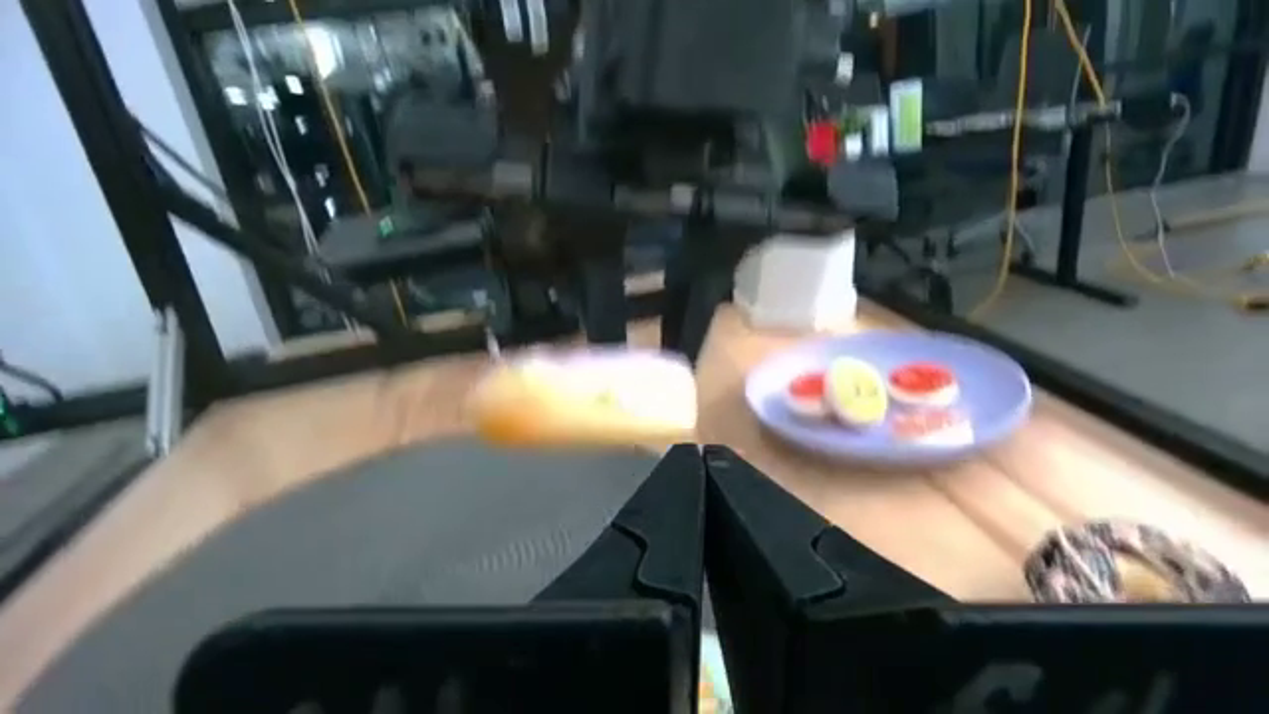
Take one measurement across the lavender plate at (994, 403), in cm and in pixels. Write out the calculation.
Actual size: about 19.1 cm
Opposite edges: (746, 398), (1030, 398)
Apparent size = 1030 - 746 = 284 px
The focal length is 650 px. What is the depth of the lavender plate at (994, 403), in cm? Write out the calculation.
Distance from the camera = focal length * actual size / apparent size = 650 * 19.1 / 284 = 43.7 cm
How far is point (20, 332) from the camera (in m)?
2.413
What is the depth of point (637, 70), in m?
0.182
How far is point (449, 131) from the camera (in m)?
0.199
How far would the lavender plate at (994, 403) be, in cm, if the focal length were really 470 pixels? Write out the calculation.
Distance from the camera = focal length * actual size / apparent size = 470 * 19.1 / 284 = 31.6 cm
